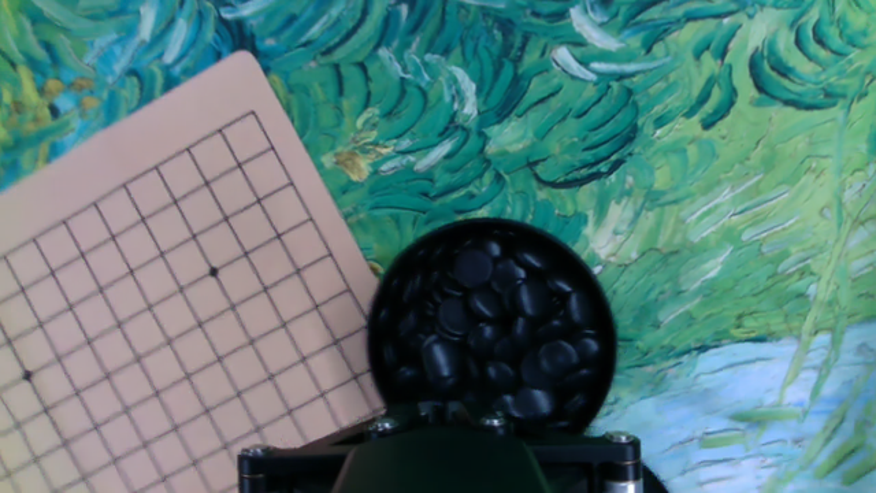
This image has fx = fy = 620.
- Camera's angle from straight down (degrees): 5 deg
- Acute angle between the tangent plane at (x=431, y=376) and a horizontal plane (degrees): 2 deg
